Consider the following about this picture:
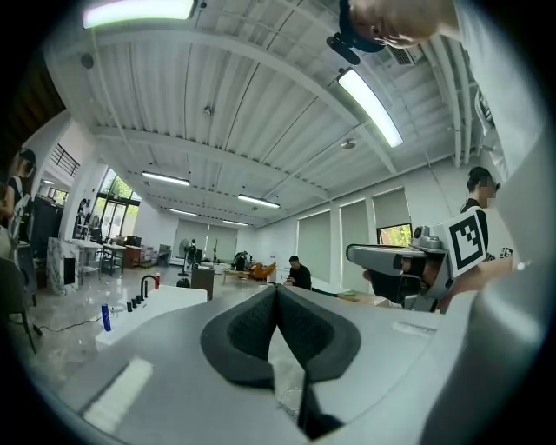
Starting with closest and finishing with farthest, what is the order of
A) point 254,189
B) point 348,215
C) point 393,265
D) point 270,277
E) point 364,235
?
1. point 393,265
2. point 364,235
3. point 348,215
4. point 254,189
5. point 270,277

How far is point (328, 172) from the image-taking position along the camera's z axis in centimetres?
256.1

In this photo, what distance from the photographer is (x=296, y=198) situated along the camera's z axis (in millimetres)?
3905

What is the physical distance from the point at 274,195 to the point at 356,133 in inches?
102.53

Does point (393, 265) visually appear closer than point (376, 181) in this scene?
Yes

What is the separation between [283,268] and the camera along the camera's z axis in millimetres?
4044

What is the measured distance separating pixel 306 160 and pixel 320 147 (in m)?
0.402

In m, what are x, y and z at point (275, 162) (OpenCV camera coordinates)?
(-0.030, -1.161, 2.396)

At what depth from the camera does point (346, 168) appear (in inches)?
92.54

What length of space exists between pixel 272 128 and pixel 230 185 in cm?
210.2

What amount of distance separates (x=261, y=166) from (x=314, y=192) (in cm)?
143.4

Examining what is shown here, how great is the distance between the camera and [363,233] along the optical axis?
2.664 m

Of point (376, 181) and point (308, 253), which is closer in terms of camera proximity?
point (376, 181)

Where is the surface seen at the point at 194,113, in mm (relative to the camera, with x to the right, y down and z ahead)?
(-1148, -1505, 1315)

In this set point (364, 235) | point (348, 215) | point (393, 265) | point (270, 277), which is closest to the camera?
point (393, 265)

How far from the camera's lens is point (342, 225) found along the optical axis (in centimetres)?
318.9

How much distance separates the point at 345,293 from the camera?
82.73 inches

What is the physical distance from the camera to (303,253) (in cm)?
420.5

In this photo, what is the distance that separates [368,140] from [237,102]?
176.3 cm

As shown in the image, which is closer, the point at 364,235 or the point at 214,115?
the point at 214,115

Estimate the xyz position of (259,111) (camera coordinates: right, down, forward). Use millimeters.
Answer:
(-232, -1423, 1384)

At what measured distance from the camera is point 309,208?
14.104ft

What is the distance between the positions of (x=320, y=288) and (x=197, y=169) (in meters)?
3.836
